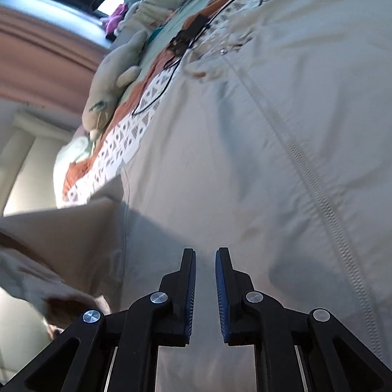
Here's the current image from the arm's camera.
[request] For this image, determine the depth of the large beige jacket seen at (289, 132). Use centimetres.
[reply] 18.4 cm
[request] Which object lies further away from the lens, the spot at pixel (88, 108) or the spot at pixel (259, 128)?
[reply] The spot at pixel (88, 108)
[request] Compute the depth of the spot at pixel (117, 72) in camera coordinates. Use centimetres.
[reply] 94.1 cm
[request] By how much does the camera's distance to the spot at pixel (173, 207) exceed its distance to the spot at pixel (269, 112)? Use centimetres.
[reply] 7.2 cm
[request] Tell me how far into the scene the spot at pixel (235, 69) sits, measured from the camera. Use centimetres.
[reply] 28.7 cm
